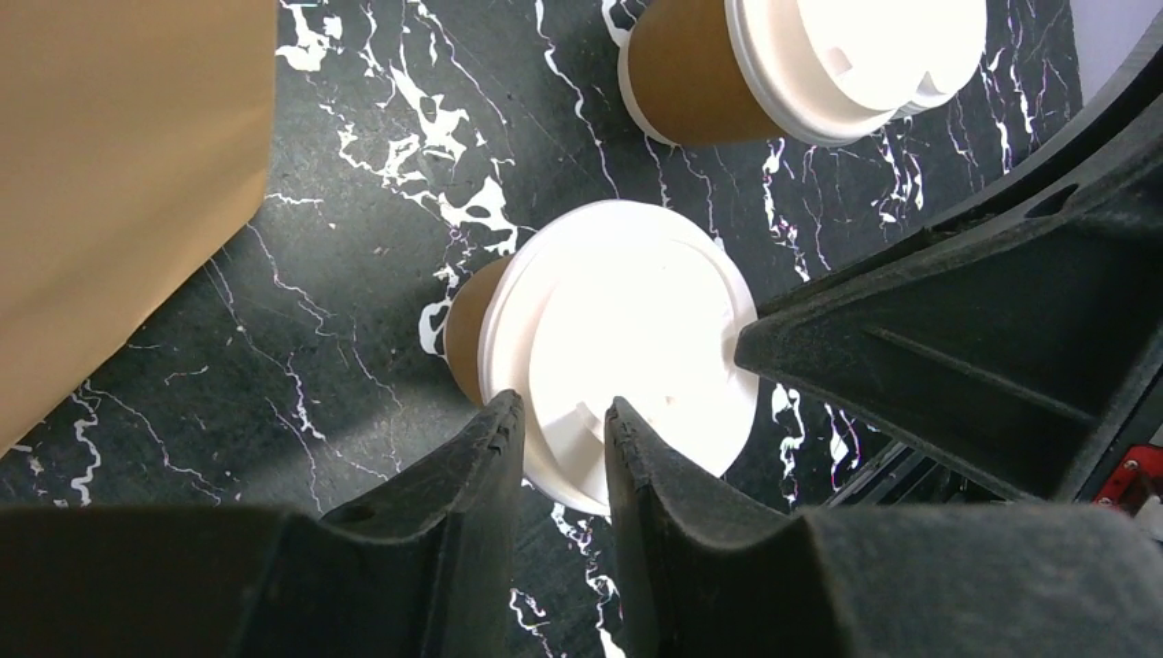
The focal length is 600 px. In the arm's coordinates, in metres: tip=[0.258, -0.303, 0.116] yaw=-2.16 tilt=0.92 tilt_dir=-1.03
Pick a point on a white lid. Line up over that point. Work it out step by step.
White lid: pixel (619, 314)
Where the gripper would land: (561, 405)
Error right in the picture ~ 0.017 m
Error up in the picture ~ 0.022 m
Picture right, in the arm's axes = (cos(yaw), sin(yaw)) = (cos(-2.16), sin(-2.16)) = (-0.556, -0.831)
Picture up, in the arm's axes = (-sin(yaw), cos(yaw)) = (0.831, -0.556)
Move = error right * picture right + error up * picture up = 0.017 * (-0.556, -0.831) + 0.022 * (0.831, -0.556) = (0.009, -0.026) m
New position = tip + move = (0.258, -0.303) + (0.009, -0.026) = (0.267, -0.329) m
Length of the move = sqrt(0.009**2 + (-0.026)**2) = 0.028 m
Lined up already (within 0.02 m)? 0.028 >= 0.02, so no
